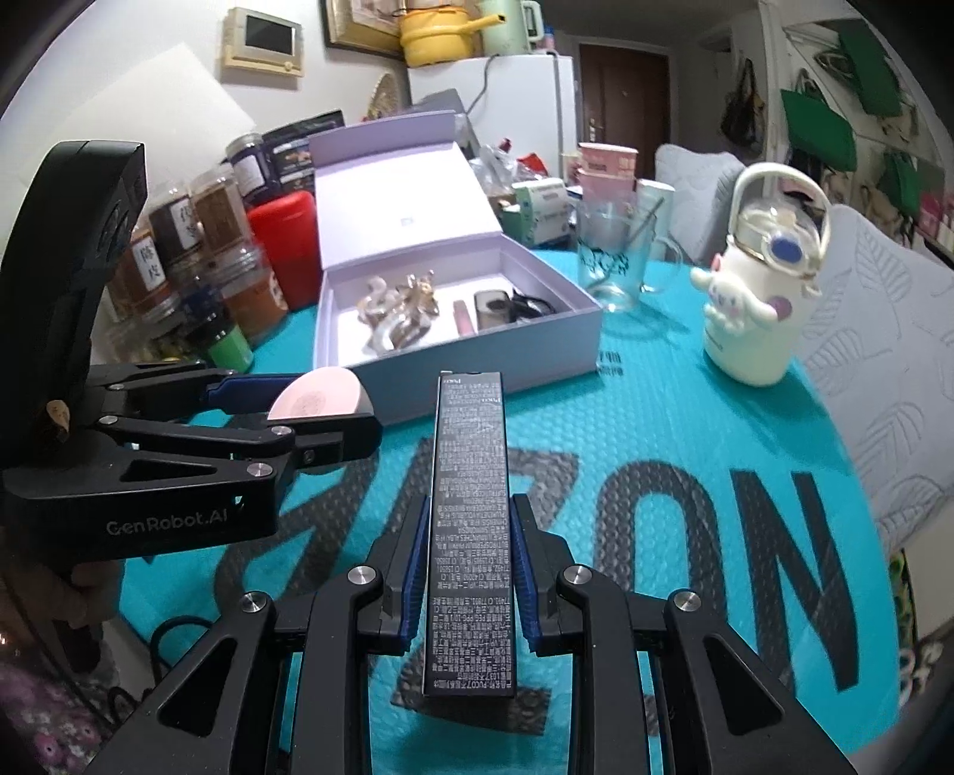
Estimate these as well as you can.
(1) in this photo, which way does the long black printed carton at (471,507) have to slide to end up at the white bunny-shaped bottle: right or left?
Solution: Right
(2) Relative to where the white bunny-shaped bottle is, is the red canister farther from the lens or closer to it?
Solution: Farther
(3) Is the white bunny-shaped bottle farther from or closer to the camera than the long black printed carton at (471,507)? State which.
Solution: Farther
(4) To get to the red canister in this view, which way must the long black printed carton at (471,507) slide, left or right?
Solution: Left
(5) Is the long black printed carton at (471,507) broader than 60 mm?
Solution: No
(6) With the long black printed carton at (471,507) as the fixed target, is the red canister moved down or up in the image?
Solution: Down
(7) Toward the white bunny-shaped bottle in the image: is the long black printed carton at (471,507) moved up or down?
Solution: Up
